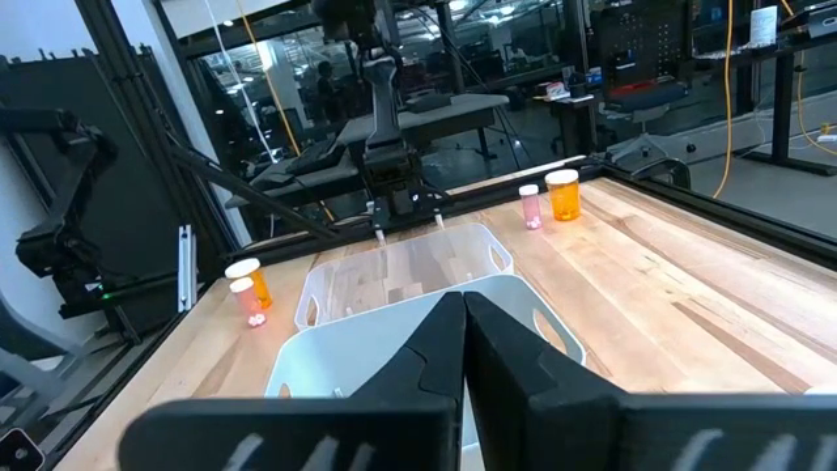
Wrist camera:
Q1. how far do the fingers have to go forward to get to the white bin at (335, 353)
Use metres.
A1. Something like 0.188m.

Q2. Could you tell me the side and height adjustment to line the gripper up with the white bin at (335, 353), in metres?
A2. 0.085m to the left and 0.154m down in the gripper's frame.

